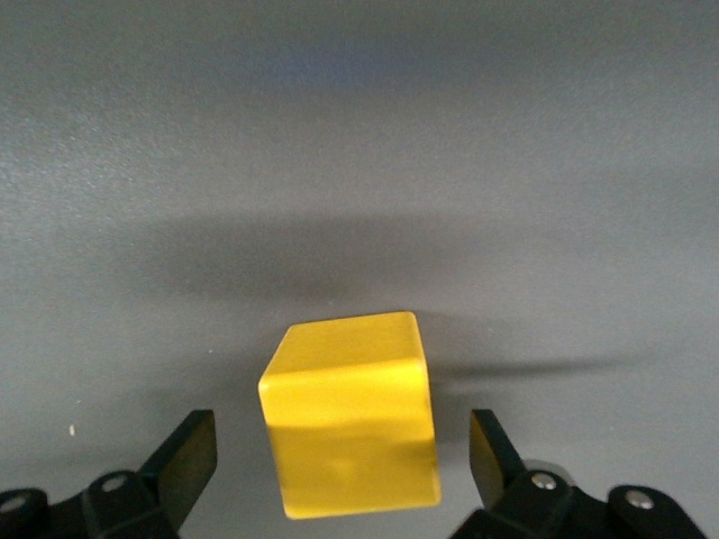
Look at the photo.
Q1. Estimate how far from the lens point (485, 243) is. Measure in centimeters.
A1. About 17 centimeters

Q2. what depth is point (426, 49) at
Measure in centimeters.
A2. About 15 centimeters

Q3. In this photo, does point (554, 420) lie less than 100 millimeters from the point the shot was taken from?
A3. No

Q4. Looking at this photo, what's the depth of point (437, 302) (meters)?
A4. About 0.17 meters

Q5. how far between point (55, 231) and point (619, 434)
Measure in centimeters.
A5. About 25 centimeters

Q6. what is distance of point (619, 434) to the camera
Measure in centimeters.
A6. About 18 centimeters

